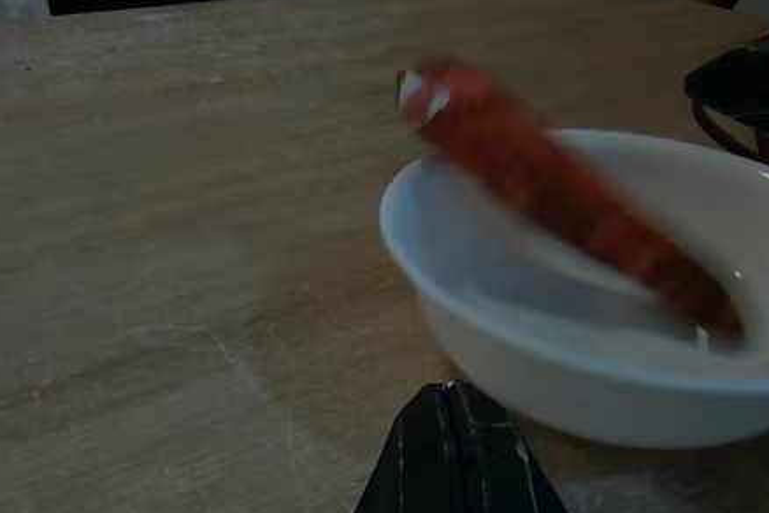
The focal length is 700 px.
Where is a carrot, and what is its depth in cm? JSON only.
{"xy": [481, 129], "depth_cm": 22.9}
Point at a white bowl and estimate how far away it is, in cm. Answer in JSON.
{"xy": [446, 231], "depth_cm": 25.4}
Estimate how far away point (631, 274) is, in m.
0.23
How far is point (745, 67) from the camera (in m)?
0.18
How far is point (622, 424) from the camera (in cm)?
17.6
